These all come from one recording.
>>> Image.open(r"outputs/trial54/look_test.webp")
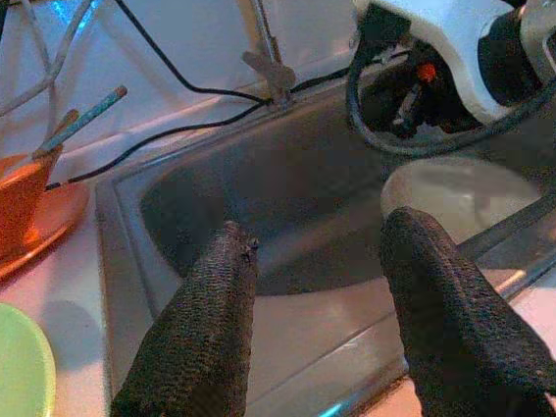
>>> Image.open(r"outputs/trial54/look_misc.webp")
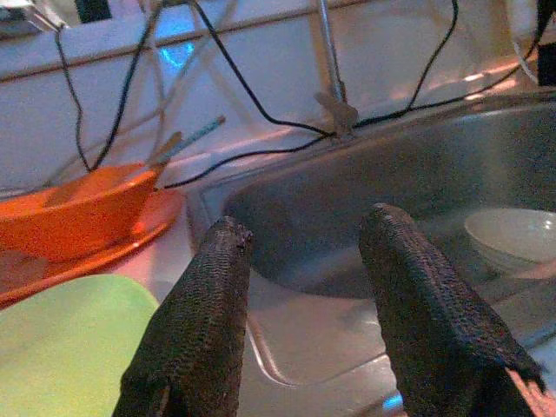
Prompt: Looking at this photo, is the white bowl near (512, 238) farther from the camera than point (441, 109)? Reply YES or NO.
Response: NO

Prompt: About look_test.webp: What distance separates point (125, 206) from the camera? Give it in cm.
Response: ~36.4 centimetres

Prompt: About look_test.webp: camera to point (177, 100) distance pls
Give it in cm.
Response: ~52.9 centimetres

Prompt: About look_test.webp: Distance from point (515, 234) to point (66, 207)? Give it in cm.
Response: ~34.7 centimetres

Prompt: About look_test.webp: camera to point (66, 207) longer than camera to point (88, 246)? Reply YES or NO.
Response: YES

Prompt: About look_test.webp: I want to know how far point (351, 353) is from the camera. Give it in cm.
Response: ~12.9 centimetres

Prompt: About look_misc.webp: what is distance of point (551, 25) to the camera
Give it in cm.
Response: ~50.3 centimetres

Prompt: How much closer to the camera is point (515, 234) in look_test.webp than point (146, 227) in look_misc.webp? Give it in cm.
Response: 19.7 centimetres

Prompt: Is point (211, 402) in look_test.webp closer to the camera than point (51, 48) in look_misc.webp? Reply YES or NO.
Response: YES

